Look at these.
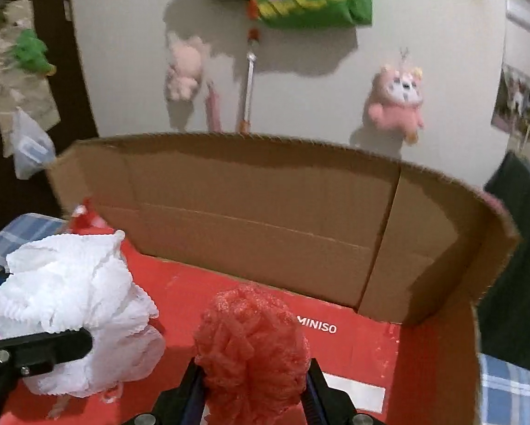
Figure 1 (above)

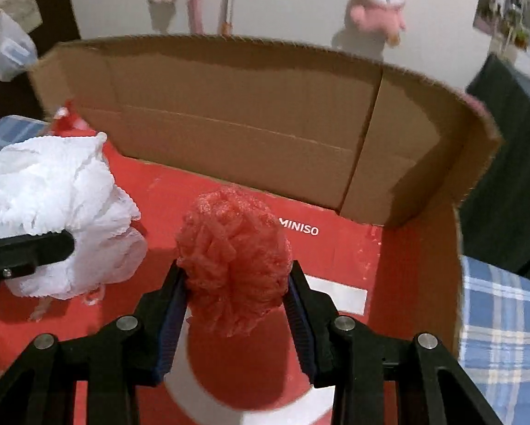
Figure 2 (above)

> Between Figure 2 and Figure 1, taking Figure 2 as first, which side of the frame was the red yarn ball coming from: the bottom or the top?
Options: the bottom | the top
the top
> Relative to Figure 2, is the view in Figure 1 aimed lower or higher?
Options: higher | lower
higher
